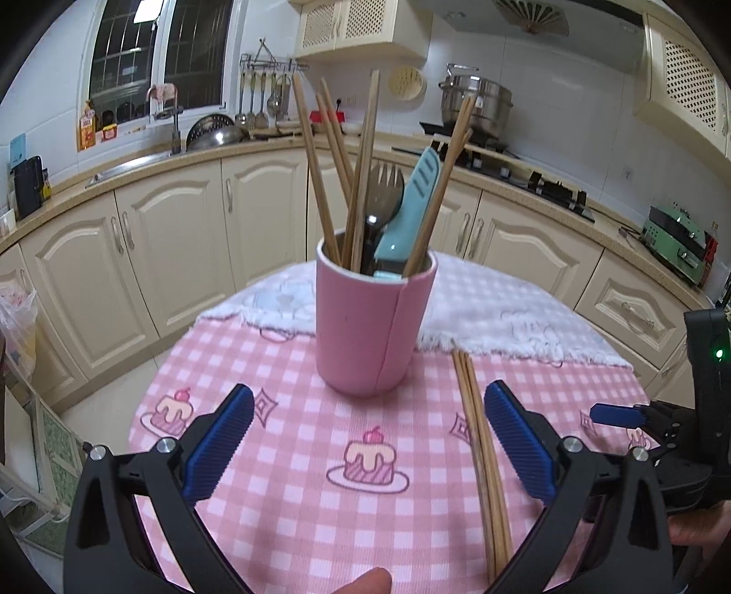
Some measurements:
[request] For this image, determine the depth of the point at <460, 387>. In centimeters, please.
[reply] About 23.3 cm.
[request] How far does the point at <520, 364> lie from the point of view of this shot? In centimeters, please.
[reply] About 26.0 cm.
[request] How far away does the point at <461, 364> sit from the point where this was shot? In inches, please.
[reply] About 9.9 in.
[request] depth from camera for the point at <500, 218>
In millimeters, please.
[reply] About 742 mm.
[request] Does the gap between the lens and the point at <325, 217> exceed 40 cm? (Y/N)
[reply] N.
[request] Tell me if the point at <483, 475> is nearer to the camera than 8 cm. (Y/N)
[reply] N.
